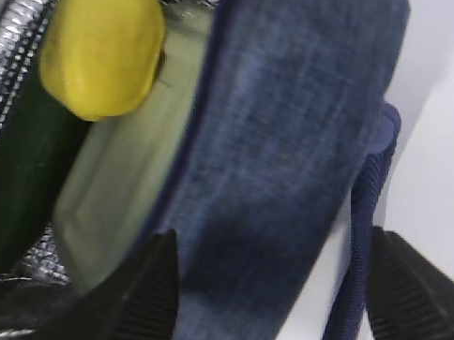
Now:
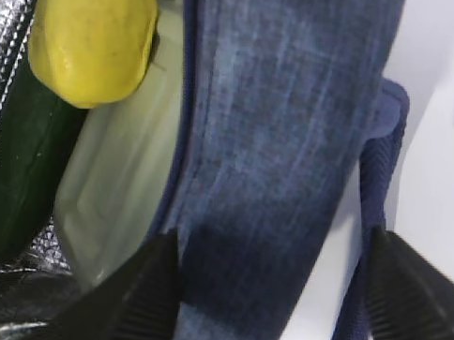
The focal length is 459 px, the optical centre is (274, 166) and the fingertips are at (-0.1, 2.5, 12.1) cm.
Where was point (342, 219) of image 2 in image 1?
[337, 228]
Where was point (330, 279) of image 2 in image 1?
[319, 288]
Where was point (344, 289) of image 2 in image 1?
[333, 297]
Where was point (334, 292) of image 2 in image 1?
[323, 300]
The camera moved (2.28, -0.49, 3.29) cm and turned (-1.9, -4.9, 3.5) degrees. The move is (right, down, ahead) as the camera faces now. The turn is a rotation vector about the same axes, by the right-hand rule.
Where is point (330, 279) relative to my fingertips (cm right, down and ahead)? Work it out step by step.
Match in image 1: (319, 288)
Lens distortion: small
Corrected for the turn = (319, 288) rotated by (1.9, 4.9, -3.5) degrees = (365, 269)
Parallax in x = 365 - 330 = 35 px
Pixels from centre = 365 - 274 = 91 px
Depth = (focal length · move right - pixels from centre · move ahead) / parallax = (459 · 2.28 - 91 · 3.29) / 35 = (1046.52 - 299.39) / 35 = 747.13 / 35 = 21.3 cm
Right of the camera = (x - centre x) · depth / focal length = (330 - 274) · 21.3 / 459 = 2.6 cm
Down from the camera = (y - centre y) · depth / focal length = (279 - 166) · 21.3 / 459 = 5.2 cm
Offset = (right, down, depth) - fingertips = (2.6, 5.2, 21.3) - (-0.1, 2.5, 12.1) = (2.7, 2.7, 9.2) cm
Between the fingers? no
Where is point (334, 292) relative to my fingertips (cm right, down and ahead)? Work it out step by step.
Match in image 1: (323, 300)
Lens distortion: small
Corrected for the turn = (323, 300) rotated by (1.9, 4.9, -3.5) degrees = (370, 281)
Parallax in x = 370 - 334 = 36 px
Pixels from centre = 370 - 274 = 96 px
Depth = (focal length · move right - pixels from centre · move ahead) / parallax = (459 · 2.28 - 96 · 3.29) / 36 = (1046.52 - 315.84) / 36 = 730.68 / 36 = 20.3 cm
Right of the camera = (x - centre x) · depth / focal length = (334 - 274) · 20.3 / 459 = 2.7 cm
Down from the camera = (y - centre y) · depth / focal length = (292 - 166) · 20.3 / 459 = 5.6 cm
Offset = (right, down, depth) - fingertips = (2.7, 5.6, 20.3) - (-0.1, 2.5, 12.1) = (2.8, 3.1, 8.2) cm
Between the fingers? no
